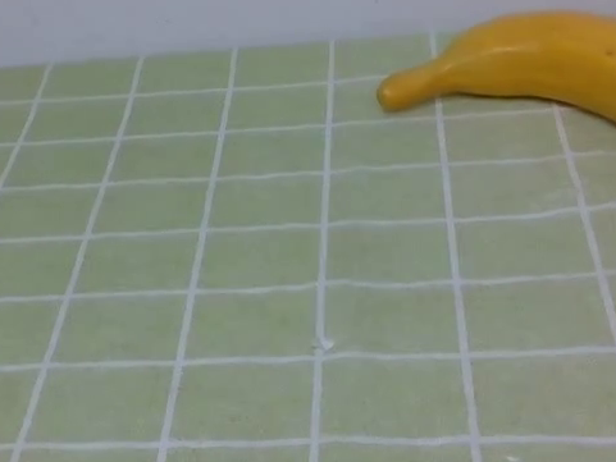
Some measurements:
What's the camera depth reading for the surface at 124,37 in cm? Approximately 59.5 cm.
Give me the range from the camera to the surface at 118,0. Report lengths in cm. Approximately 58.2 cm.
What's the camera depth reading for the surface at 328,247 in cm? Approximately 44.6 cm.
